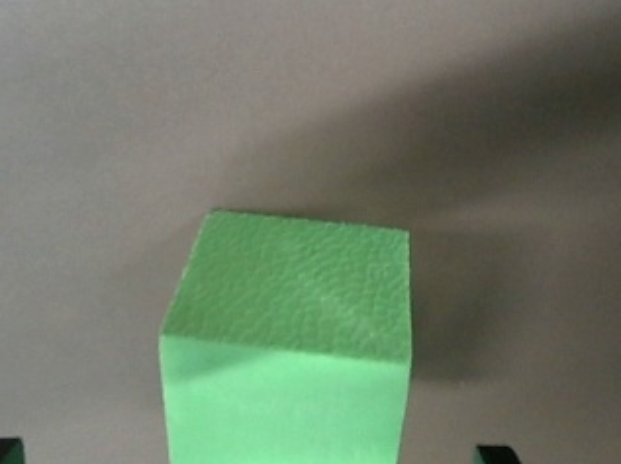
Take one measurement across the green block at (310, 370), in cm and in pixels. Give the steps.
Actual size ≈ 6.1 cm
Edges: (159, 354), (408, 382)
Size in pixels = √((408 - 159)² + (382 - 354)²) = 251 px
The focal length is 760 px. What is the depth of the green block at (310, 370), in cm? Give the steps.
Distance = focal length · actual size / size in pixels = 760 · 6.1 / 251 = 18.5 cm
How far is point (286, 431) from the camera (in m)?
0.194
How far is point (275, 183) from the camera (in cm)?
22.6
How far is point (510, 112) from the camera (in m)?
0.208
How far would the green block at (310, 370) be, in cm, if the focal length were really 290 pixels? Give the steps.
Distance = focal length · actual size / size in pixels = 290 · 6.1 / 251 = 7.0 cm
